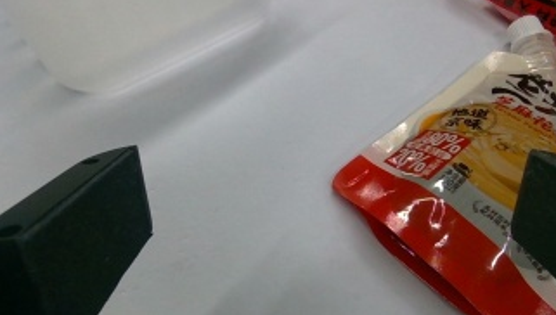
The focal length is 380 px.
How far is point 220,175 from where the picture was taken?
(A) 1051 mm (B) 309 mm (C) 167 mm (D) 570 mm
(C) 167 mm
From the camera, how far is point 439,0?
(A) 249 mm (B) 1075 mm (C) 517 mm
(A) 249 mm
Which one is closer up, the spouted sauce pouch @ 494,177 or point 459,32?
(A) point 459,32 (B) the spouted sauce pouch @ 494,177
(B) the spouted sauce pouch @ 494,177
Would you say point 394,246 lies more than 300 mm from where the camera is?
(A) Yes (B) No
(B) No
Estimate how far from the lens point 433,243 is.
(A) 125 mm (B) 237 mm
(A) 125 mm
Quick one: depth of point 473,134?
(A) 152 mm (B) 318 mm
(A) 152 mm
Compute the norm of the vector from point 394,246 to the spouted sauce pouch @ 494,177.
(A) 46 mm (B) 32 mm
(A) 46 mm
